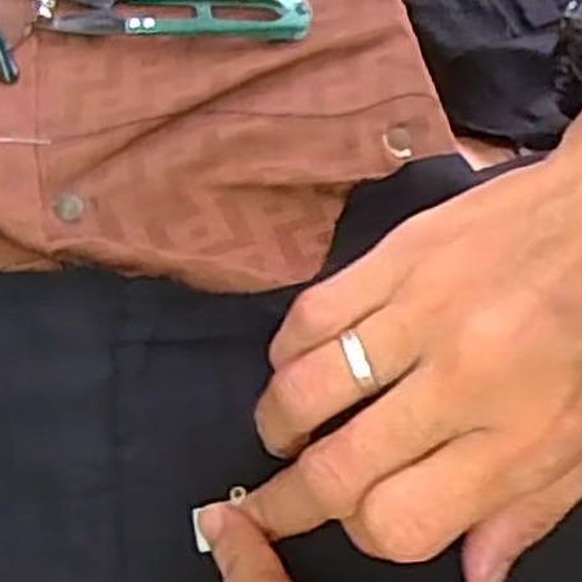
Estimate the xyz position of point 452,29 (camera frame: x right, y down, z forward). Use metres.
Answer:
(0.081, -0.133, 0.461)

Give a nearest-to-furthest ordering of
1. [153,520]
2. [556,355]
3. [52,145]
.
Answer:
[556,355] → [153,520] → [52,145]

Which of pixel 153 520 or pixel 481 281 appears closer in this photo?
pixel 481 281

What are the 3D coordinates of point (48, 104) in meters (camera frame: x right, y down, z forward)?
(-0.086, -0.066, 0.315)

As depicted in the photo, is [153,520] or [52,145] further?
[52,145]

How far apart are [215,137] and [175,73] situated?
0.032 m

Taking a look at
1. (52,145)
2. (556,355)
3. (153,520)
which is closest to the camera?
(556,355)

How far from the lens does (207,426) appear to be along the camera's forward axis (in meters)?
0.290

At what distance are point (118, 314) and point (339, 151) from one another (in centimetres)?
10.0

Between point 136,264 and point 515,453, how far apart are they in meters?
0.132

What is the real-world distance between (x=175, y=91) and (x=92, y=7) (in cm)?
4.6

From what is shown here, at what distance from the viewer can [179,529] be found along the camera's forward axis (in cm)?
28.0

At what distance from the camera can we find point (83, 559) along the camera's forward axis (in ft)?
0.891

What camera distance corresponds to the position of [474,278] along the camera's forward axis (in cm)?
23.7

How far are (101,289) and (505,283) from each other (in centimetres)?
13.0

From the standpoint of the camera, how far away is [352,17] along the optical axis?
34.8cm

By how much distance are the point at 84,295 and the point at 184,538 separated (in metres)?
0.081

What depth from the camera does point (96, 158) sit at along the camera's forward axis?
313mm

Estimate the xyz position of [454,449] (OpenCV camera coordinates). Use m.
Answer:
(0.039, 0.038, 0.231)

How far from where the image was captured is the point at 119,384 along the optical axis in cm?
28.8

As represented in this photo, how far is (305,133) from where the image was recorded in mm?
327

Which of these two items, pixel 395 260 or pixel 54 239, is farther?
pixel 54 239

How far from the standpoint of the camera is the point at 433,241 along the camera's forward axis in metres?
0.249
